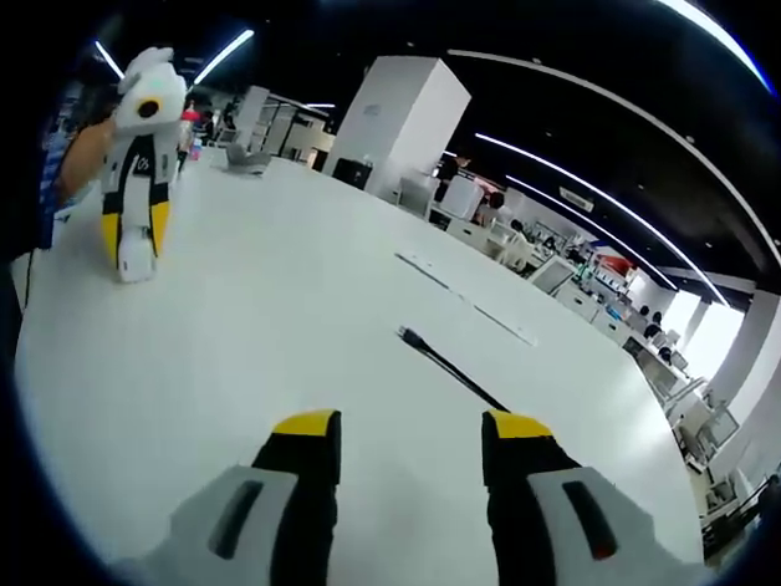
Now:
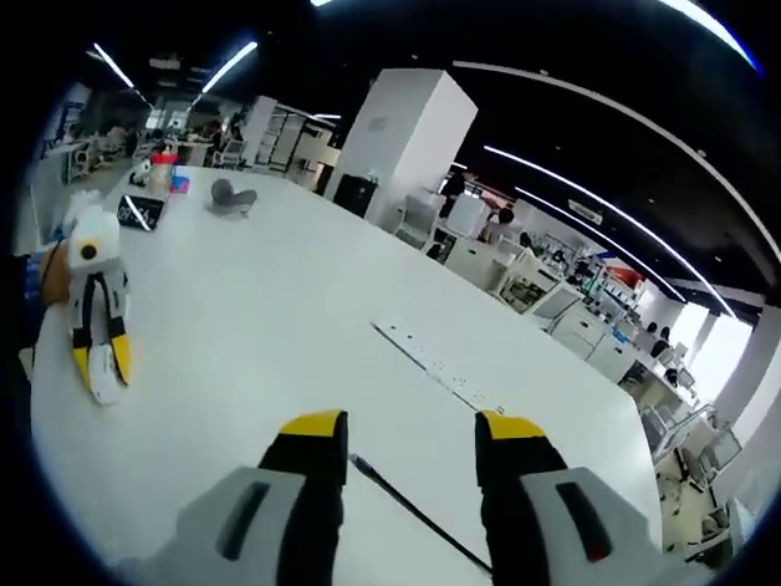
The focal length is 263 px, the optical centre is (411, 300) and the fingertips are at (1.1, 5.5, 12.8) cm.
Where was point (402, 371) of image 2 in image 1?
[428, 286]
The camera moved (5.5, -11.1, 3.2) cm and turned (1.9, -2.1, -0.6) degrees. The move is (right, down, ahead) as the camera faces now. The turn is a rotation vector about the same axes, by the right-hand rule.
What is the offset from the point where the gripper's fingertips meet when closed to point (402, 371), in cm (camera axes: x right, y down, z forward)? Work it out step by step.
In image 1: (428, 286)
Lens distortion: small
Without the rotation = (428, 286) rotated by (-1.9, 2.1, 0.6) degrees = (438, 295)
Disparity in y = 295 - 371 = -76 px
Pixels from centre = 295 - 300 = -5 px
Depth = (focal length * move down - pixels from centre * move ahead) / disparity = (263 * (-11.1) - (-5) * 3.2) / (-76) = (-2919.3 - (-16)) / (-76) = -2903.3 / (-76) = 38.2 cm
Right of the camera: about -1.3 cm
Down from the camera: about 10.6 cm
From the fingertips = (right, down, depth) - fingertips = (-1.3, 10.6, 38.2) - (1.1, 5.5, 12.8) = (-2.4, 5.1, 25.4) cm
Between the fingers? no
